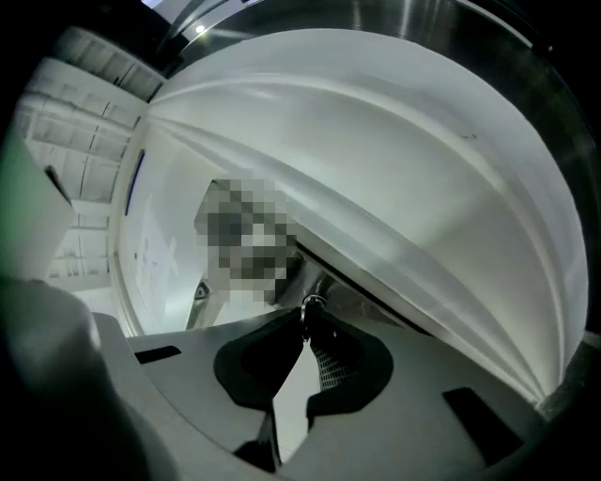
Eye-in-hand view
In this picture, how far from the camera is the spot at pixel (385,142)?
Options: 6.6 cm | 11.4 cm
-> 6.6 cm
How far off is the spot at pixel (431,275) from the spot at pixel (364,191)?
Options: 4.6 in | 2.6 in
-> 2.6 in
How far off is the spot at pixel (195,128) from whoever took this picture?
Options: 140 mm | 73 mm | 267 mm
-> 140 mm
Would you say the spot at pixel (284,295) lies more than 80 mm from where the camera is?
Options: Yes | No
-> Yes
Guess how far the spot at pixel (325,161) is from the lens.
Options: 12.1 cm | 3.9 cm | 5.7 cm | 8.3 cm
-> 8.3 cm
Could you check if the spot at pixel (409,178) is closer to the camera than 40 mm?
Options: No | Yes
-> No
